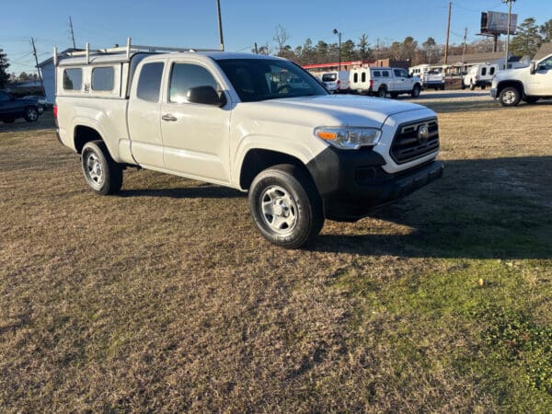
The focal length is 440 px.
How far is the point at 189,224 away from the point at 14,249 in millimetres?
1847

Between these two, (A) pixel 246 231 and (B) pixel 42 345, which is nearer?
(B) pixel 42 345

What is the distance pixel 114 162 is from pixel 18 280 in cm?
275

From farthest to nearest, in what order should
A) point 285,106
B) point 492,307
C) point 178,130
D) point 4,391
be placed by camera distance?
point 178,130, point 285,106, point 492,307, point 4,391

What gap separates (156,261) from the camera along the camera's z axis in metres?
4.19

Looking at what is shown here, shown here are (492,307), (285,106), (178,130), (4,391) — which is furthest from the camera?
(178,130)

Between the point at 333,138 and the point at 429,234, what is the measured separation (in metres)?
1.63

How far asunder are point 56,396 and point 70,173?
6.76 metres

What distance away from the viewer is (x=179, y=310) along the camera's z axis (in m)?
3.30

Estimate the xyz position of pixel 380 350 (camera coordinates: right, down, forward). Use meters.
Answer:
(0.65, 0.89, 2.75)

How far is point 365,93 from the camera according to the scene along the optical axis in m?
31.4

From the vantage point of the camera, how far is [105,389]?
2.49 metres

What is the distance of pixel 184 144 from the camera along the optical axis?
5.05m

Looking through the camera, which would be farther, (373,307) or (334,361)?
(373,307)

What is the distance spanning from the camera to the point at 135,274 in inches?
154

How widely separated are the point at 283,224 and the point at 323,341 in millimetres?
1675

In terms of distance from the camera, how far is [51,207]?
6172mm

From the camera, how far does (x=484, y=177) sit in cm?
673

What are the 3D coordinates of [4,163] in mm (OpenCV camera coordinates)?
(-6185, -994, 10031)

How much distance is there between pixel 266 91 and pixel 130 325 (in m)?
2.91

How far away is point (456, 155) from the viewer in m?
8.41

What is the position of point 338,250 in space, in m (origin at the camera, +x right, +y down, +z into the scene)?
(0.60, 0.43, 4.29)
